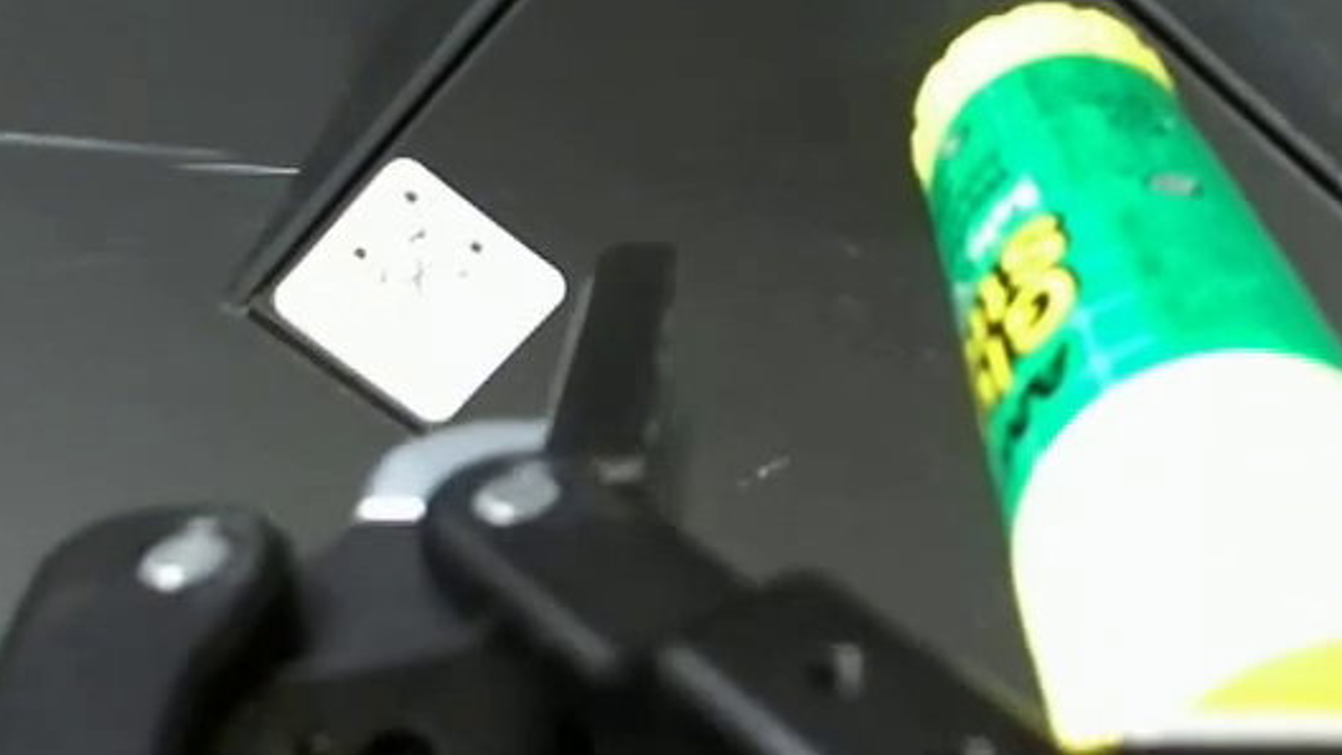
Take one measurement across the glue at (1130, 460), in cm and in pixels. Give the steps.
Actual span ≈ 2.9 cm
Opposite edges: (1007, 542), (1332, 328)
Apparent span = sqrt((1332 - 1007)^2 + (542 - 328)^2) = 389 px
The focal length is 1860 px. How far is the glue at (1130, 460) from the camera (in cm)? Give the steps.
Distance from the camera = focal length * actual span / apparent span = 1860 * 2.9 / 389 = 13.9 cm
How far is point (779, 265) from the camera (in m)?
0.220
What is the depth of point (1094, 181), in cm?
16.3
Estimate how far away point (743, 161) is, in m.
0.215
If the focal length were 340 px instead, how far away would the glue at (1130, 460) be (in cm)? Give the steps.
Distance from the camera = focal length * actual span / apparent span = 340 * 2.9 / 389 = 2.5 cm
